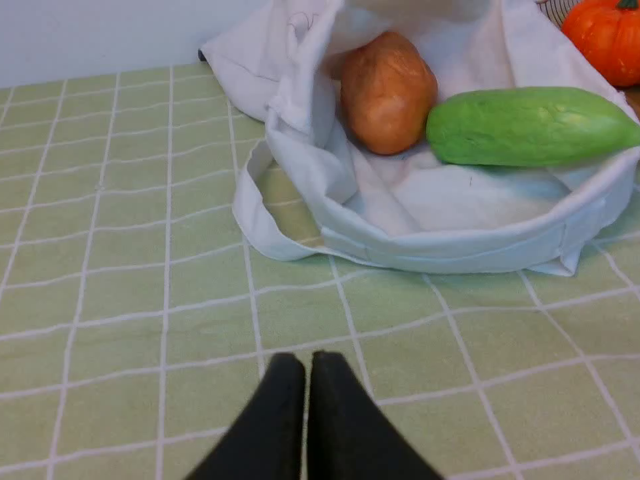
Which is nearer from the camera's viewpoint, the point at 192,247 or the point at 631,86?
the point at 192,247

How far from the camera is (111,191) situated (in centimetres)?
39.7

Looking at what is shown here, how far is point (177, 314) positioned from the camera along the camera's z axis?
31.3 cm

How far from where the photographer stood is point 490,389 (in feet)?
0.882

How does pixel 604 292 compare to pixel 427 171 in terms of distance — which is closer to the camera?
pixel 604 292

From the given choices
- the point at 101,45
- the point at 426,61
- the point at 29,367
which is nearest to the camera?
the point at 29,367

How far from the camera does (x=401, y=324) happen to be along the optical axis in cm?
29.9

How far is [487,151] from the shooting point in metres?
0.350

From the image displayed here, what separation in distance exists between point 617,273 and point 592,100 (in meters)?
0.089

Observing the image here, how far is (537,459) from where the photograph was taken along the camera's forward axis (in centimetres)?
24.4

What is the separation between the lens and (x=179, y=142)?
1.430ft

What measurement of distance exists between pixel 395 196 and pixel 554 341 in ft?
0.420

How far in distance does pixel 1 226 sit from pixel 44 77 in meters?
0.199

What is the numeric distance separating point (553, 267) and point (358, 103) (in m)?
0.156

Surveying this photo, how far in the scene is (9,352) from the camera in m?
0.299

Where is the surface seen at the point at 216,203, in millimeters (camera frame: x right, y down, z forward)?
(-66, -24, 381)

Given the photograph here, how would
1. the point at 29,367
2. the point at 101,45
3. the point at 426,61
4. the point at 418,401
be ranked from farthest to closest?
the point at 101,45, the point at 426,61, the point at 29,367, the point at 418,401

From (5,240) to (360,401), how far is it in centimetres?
33.8

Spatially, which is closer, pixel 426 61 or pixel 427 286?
pixel 427 286

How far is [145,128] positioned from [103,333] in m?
0.199

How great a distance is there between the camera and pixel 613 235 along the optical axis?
13.35 inches

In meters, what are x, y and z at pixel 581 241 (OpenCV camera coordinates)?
(0.132, 0.001, 0.312)

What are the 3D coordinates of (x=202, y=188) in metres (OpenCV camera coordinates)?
(-0.077, -0.034, 0.393)
